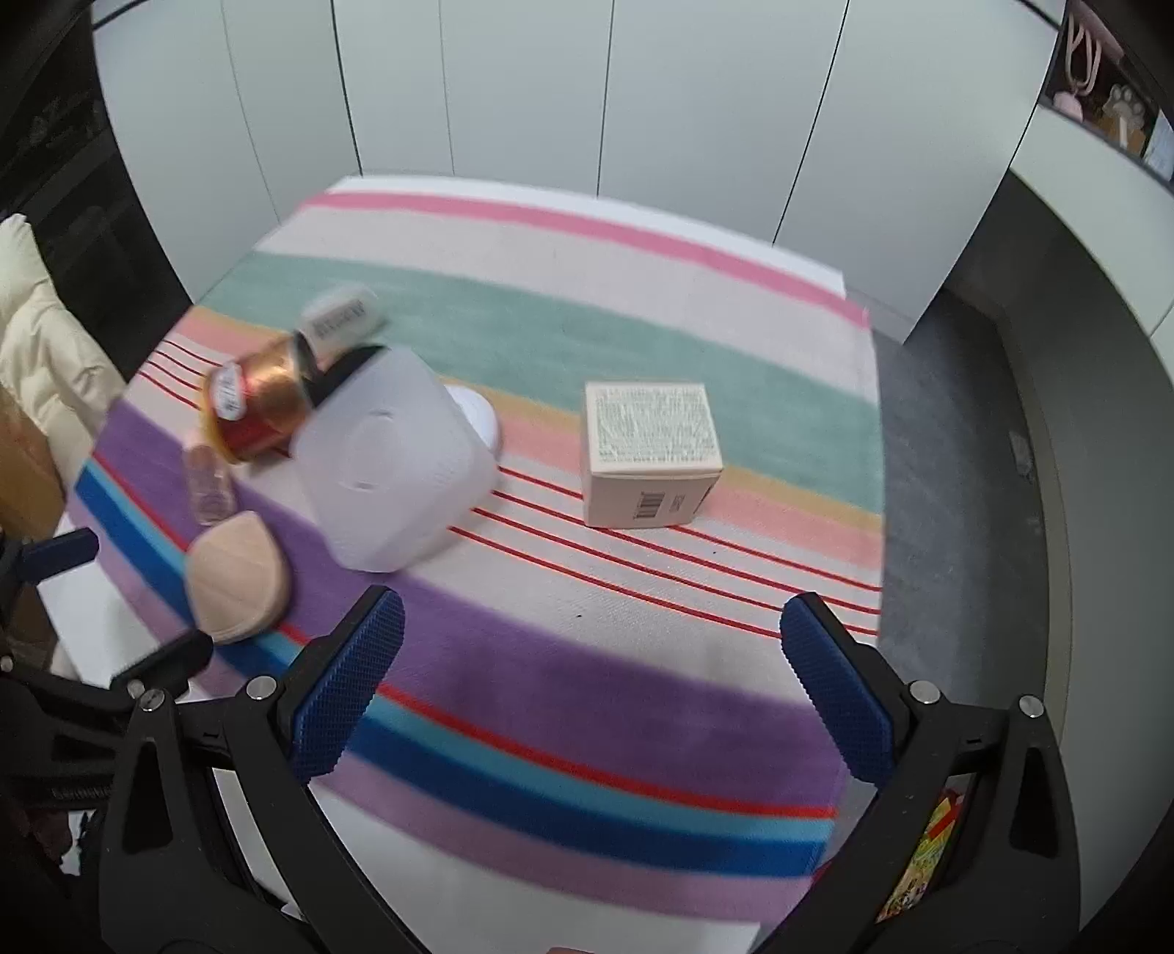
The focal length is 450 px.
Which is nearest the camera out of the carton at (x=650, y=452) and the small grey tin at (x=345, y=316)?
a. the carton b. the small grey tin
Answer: a
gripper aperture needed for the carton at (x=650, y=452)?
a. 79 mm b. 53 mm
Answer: b
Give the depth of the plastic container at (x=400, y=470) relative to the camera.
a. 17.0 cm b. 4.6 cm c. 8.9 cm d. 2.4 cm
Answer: a
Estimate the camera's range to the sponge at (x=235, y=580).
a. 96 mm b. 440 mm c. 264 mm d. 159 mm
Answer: d
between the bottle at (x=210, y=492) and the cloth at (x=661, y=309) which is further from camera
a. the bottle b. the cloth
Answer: b
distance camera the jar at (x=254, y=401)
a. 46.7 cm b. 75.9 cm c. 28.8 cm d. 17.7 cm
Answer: d
